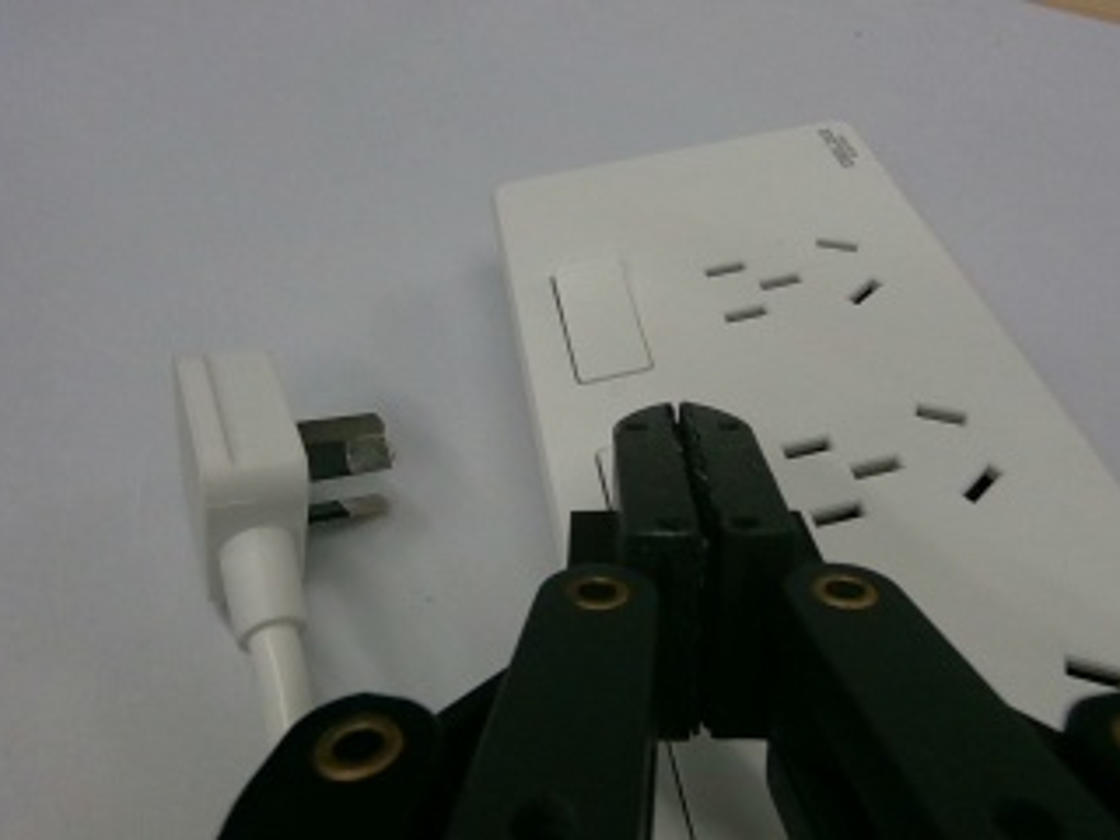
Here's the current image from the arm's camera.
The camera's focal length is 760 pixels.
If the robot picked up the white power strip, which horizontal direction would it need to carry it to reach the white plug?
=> left
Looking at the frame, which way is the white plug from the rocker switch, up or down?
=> down
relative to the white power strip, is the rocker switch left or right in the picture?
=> left
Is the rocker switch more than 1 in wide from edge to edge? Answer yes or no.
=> No.
